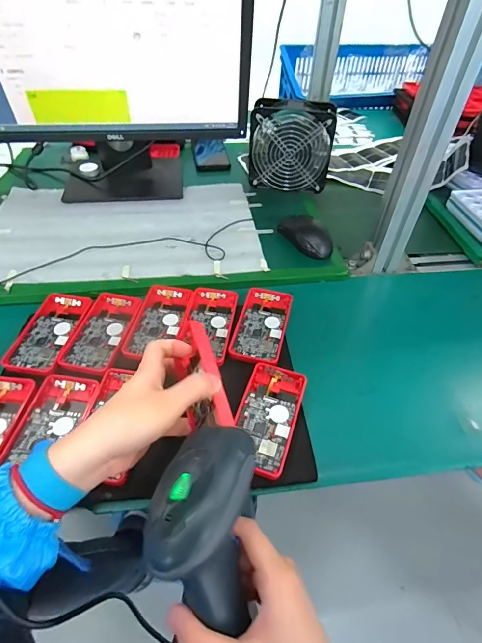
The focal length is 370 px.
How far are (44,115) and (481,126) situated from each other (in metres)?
0.79

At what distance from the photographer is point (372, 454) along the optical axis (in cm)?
46.8

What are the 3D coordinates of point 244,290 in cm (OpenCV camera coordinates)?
(0.5, -4.4, 53.1)

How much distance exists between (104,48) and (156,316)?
0.44m

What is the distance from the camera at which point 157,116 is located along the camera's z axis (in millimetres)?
651

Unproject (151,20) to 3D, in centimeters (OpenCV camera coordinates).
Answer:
(-13.3, -45.1, 55.4)

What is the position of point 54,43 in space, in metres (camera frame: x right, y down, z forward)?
(-0.284, -0.423, 0.564)

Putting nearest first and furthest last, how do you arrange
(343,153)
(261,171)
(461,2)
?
(461,2)
(261,171)
(343,153)

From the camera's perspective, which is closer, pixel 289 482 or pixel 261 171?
pixel 289 482

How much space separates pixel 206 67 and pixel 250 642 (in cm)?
73.0

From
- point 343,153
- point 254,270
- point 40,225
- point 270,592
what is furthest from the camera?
point 343,153

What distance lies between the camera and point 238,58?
1.987 feet

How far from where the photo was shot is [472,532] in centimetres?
106.3

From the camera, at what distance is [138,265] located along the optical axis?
564mm

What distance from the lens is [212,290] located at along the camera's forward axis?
525 millimetres

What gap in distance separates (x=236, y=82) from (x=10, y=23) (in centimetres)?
33.9

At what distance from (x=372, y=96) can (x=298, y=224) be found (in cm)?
79.9

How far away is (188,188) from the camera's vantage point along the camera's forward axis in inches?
28.53

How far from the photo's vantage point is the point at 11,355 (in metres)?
0.44

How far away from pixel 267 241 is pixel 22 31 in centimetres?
47.2

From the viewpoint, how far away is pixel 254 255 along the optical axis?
587 millimetres

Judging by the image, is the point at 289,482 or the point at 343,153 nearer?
the point at 289,482

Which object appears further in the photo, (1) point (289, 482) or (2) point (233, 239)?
(2) point (233, 239)
